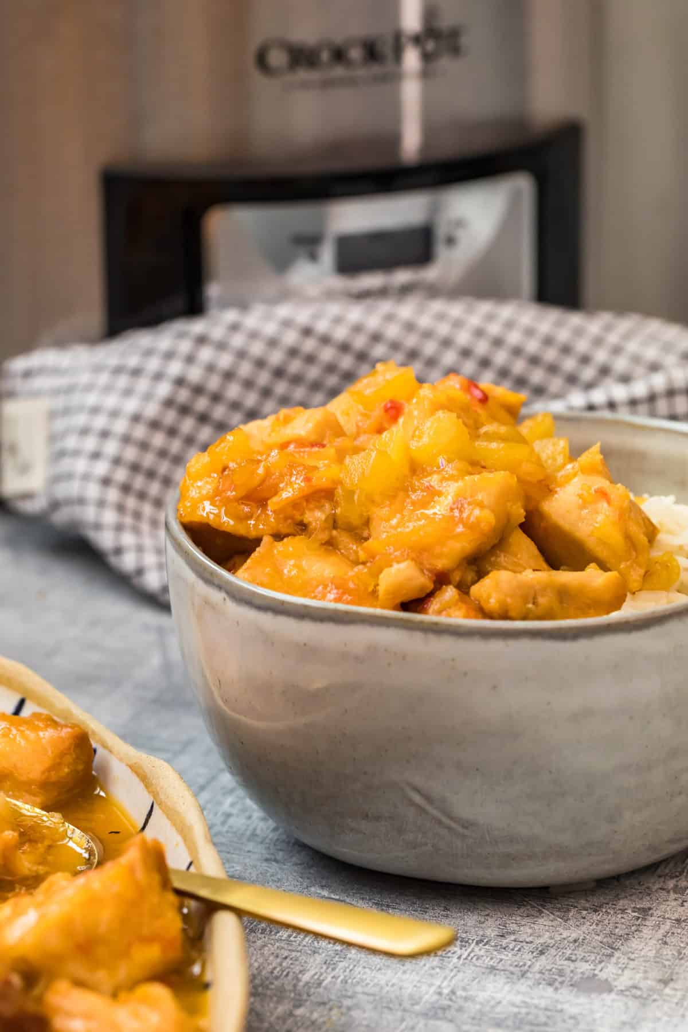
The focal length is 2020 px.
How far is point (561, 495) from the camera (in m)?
0.580
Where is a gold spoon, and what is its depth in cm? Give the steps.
Position in the image: (285, 905)
Endpoints: (12, 806), (446, 945)
Span in pixels = √((446 - 12)² + (945 - 806)²) = 456 px
True span ≈ 11.0 cm
Depth = focal length · true span / span in pixels = 2020 · 11.0 / 456 = 48.7 cm
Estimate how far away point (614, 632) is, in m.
0.523
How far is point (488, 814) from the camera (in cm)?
54.2
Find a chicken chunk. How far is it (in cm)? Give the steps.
Position in the image: (446, 519)
Endpoints: (362, 546), (521, 496)
Span in pixels = √((521 - 362)² + (546 - 496)²) = 167 px
True span ≈ 4.6 cm
Depth = focal length · true span / span in pixels = 2020 · 4.6 / 167 = 55.6 cm
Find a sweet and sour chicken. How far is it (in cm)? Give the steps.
Position in the image: (422, 507)
Endpoints: (187, 478), (653, 536)
Span in pixels = √((653 - 187)² + (536 - 478)²) = 470 px
True span ≈ 13.4 cm
Depth = focal length · true span / span in pixels = 2020 · 13.4 / 470 = 57.6 cm
